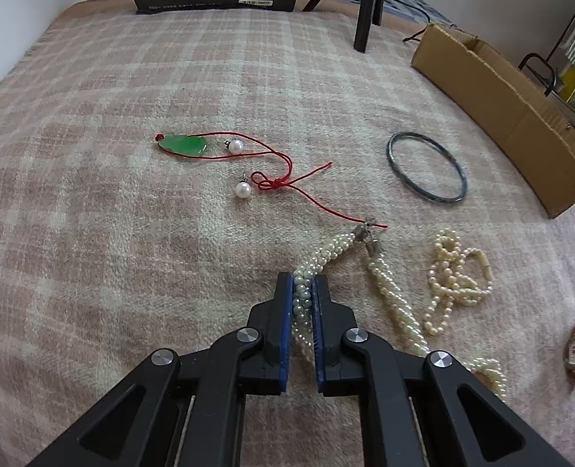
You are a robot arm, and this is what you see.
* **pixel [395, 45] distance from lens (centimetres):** 29
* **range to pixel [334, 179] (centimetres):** 16
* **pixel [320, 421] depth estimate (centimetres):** 10
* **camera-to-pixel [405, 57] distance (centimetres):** 27
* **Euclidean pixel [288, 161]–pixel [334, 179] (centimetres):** 3
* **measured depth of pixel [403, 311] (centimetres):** 12
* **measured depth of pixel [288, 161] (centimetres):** 15
